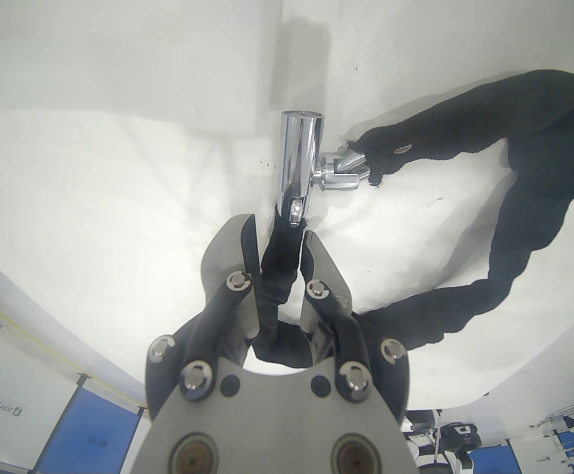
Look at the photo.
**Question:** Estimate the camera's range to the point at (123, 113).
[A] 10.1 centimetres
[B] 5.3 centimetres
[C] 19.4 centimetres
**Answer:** [A]

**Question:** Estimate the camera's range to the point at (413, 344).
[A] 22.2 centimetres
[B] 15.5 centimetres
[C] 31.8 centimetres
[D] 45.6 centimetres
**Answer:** [B]

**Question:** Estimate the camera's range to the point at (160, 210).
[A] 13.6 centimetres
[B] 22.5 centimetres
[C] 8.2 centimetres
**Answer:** [A]

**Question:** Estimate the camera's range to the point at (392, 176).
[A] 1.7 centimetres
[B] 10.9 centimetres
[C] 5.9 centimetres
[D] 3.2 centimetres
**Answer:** [B]

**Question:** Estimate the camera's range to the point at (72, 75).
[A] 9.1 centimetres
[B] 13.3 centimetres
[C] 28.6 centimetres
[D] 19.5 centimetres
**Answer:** [A]

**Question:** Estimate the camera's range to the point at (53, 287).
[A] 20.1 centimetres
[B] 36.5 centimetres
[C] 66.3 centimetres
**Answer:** [A]

